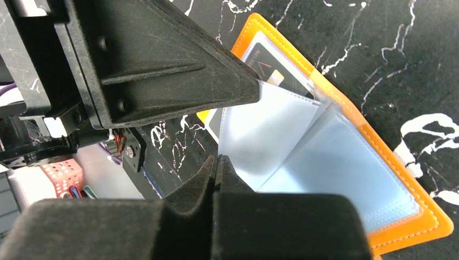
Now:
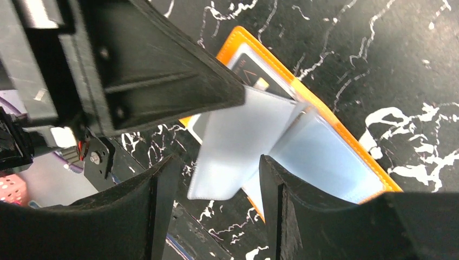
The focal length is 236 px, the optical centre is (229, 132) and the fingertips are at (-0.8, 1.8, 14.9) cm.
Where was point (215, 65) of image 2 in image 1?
[223, 56]
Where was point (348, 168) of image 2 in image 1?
[378, 184]
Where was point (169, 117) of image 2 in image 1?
[172, 112]
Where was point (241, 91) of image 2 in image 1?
[253, 87]
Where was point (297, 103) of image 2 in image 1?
[320, 103]
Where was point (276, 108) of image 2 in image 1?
[295, 108]
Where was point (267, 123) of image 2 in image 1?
[286, 125]
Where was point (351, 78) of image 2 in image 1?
[382, 76]
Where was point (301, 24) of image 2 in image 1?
[322, 12]
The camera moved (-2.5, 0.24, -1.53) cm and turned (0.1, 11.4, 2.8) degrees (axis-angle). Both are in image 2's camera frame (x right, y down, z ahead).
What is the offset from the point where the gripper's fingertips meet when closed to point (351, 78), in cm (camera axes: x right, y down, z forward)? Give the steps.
In image 1: (382, 76)
Lens distortion: small
With the camera's turn undone = (382, 76) rotated by (-0.1, -11.4, -2.8) degrees = (320, 76)
Disparity in x = 320 - 351 = -31 px
Pixels from centre = 320 - 229 = 91 px
Depth = (focal length × move right - pixels from centre × move ahead) / disparity = (236 × (-2.5) - 91 × (-1.53)) / (-31) = (-590 - (-139.23)) / (-31) = -450.77 / (-31) = 14.5 cm
Right of the camera = (x - centre x) × depth / focal length = (351 - 229) × 14.5 / 236 = 7.5 cm
Down from the camera = (y - centre y) × depth / focal length = (78 - 132) × 14.5 / 236 = -3.3 cm
From the fingertips = (right, down, depth) - fingertips = (7.5, -3.3, 14.5) - (-0.8, 1.8, 14.9) = (8.3, -5.1, -0.4) cm
Between the fingers? no
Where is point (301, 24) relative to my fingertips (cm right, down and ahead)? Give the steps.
In image 1: (322, 12)
Lens distortion: small
With the camera's turn undone = (322, 12) rotated by (-0.1, -11.4, -2.8) degrees = (266, 16)
Disparity in x = 266 - 301 = -35 px
Pixels from centre = 266 - 229 = 37 px
Depth = (focal length × move right - pixels from centre × move ahead) / disparity = (236 × (-2.5) - 37 × (-1.53)) / (-35) = (-590 - (-56.61)) / (-35) = -533.39 / (-35) = 15.2 cm
Right of the camera = (x - centre x) × depth / focal length = (301 - 229) × 15.2 / 236 = 4.6 cm
Down from the camera = (y - centre y) × depth / focal length = (24 - 132) × 15.2 / 236 = -7.0 cm
From the fingertips = (right, down, depth) - fingertips = (4.6, -7.0, 15.2) - (-0.8, 1.8, 14.9) = (5.4, -8.8, 0.3) cm
Between the fingers? no
